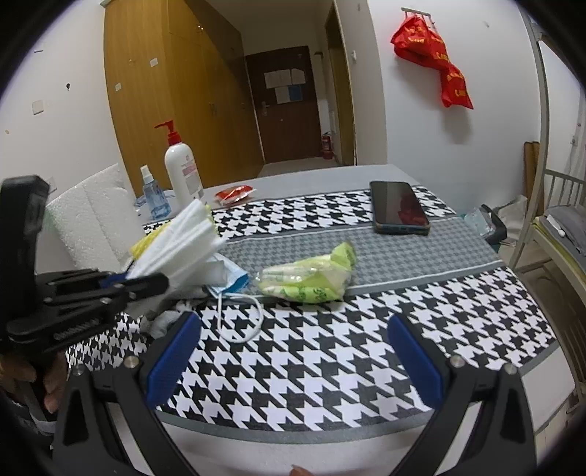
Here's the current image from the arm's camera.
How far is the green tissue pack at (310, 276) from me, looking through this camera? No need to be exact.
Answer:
18 centimetres
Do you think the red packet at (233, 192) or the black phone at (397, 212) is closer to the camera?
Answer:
the black phone
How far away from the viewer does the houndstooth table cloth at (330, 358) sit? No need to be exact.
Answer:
15 centimetres
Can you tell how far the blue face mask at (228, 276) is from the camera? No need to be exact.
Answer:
22 centimetres
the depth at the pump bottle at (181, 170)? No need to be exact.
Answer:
37 centimetres
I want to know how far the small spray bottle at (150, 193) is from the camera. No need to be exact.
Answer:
42 centimetres
